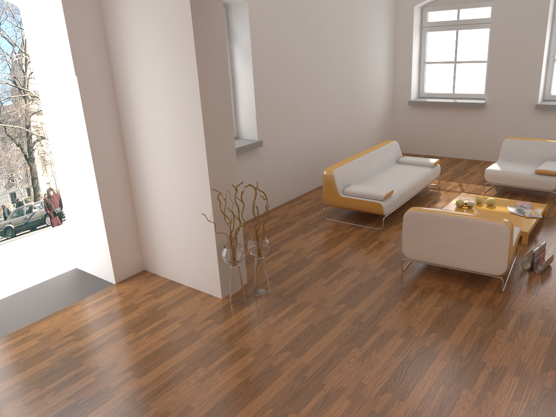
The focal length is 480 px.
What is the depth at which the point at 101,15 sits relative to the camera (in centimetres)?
421

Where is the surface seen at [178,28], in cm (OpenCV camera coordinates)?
(-76, -138, 369)

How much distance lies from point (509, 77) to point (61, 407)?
7.71 meters

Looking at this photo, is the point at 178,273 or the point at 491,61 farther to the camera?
the point at 491,61

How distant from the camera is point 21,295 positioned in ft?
15.7

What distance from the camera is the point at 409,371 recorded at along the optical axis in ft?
10.8

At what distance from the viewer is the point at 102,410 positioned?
3.09 meters

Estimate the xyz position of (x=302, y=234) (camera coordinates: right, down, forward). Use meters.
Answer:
(0.29, 0.31, 5.68)

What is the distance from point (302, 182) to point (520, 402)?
180 inches

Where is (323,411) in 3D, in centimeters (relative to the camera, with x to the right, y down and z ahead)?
(28, 126, 297)

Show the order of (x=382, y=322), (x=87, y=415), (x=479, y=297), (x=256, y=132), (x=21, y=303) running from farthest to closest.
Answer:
1. (x=256, y=132)
2. (x=21, y=303)
3. (x=479, y=297)
4. (x=382, y=322)
5. (x=87, y=415)

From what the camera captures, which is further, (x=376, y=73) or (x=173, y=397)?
(x=376, y=73)

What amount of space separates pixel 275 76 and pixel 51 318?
3866mm

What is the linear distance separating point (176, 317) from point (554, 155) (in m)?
5.50

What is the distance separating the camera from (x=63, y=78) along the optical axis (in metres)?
4.25

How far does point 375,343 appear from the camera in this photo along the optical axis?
360cm

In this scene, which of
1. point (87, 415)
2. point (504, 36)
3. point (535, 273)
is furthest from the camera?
point (504, 36)

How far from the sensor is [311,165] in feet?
23.7

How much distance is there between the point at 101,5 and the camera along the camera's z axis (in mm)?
4181

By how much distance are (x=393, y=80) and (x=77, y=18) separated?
6277 mm

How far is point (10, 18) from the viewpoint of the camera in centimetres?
558

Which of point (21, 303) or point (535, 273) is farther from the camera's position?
point (21, 303)

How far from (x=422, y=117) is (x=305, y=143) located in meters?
2.99
